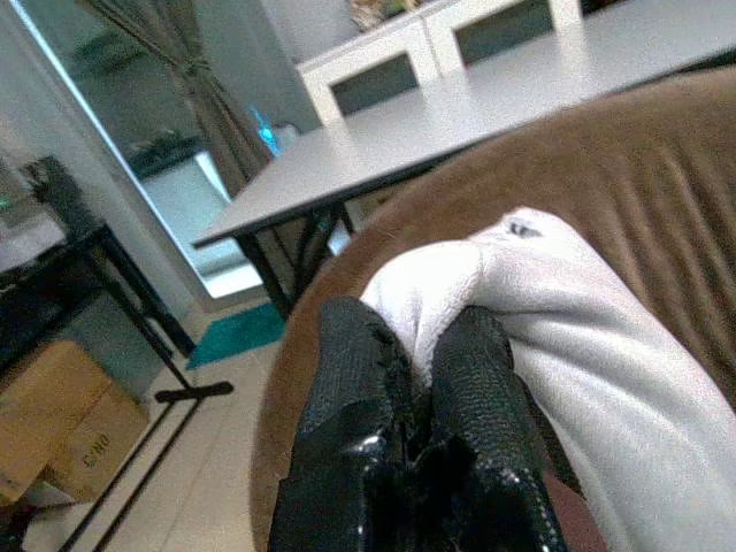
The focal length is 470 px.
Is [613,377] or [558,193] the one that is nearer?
[613,377]

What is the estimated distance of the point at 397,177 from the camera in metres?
0.681

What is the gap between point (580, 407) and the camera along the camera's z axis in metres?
0.094

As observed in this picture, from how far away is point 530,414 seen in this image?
63mm

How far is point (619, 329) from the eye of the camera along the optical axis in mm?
101

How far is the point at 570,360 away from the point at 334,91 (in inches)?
48.99

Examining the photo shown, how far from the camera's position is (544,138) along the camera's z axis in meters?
0.536

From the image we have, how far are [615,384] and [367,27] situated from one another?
1.458 meters

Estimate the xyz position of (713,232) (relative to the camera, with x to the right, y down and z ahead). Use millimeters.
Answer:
(347, -38, 464)

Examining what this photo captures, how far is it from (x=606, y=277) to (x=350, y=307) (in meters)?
0.073

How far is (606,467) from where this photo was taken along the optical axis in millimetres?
89

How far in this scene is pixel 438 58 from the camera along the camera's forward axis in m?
1.152

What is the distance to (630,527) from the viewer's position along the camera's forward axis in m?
0.084

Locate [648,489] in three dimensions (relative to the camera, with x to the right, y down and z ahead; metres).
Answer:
(0.051, 0.040, 0.084)

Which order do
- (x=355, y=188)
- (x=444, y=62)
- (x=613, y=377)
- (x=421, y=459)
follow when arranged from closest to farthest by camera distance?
(x=421, y=459)
(x=613, y=377)
(x=355, y=188)
(x=444, y=62)

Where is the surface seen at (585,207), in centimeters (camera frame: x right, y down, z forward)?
(23.6, -6.9, 50.2)

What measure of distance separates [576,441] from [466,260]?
4.2 cm

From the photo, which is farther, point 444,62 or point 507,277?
point 444,62

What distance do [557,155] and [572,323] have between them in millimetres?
474

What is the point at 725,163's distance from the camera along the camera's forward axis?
46.1 centimetres

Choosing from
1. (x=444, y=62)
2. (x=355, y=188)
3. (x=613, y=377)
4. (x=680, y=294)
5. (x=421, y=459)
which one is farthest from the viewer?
(x=444, y=62)

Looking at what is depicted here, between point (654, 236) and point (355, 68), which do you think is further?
point (355, 68)
